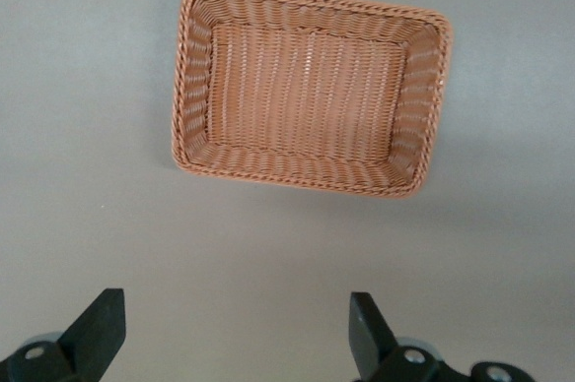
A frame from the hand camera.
Q1. How much higher or lower than the tool line is the brown basket @ (304,90), as seen by the wrist camera?
A. up: 5.5 in B. down: 5.5 in
A1. A

Q2. Is the brown basket @ (304,90) rightward of where the gripper currently is?
A. Yes B. No
A2. A

Q3. Along the tool's pointing axis, how far past the tip is the brown basket @ (304,90)?
A. 15.8 in B. 6.3 in C. 10.0 in D. 4.0 in
A3. A

